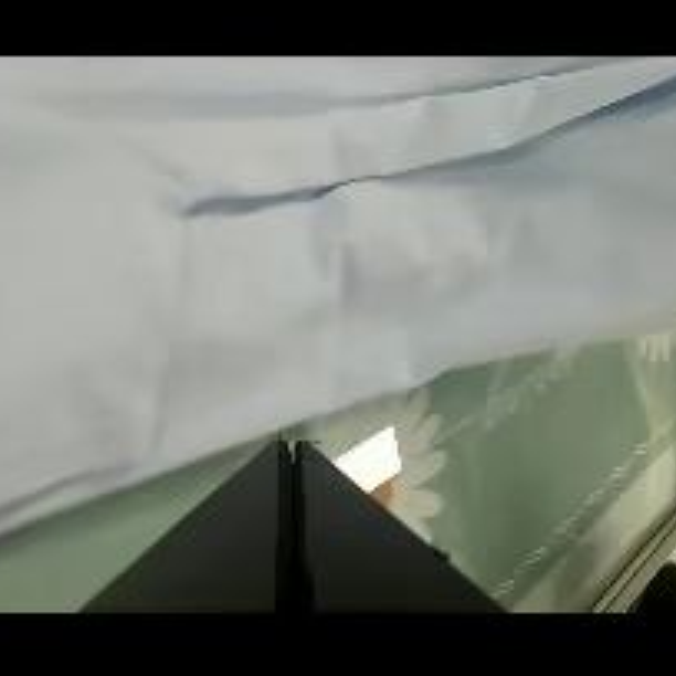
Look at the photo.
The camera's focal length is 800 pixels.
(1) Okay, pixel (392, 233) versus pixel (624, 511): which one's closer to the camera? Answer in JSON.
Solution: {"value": "pixel (392, 233)"}
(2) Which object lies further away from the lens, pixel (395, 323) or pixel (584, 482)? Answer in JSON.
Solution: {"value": "pixel (584, 482)"}
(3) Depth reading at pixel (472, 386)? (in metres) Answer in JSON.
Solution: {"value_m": 0.435}
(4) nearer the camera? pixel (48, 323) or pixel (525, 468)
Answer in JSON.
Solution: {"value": "pixel (48, 323)"}
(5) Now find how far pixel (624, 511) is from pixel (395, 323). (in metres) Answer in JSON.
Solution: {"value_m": 0.283}
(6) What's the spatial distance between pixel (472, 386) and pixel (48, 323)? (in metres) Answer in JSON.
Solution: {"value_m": 0.243}
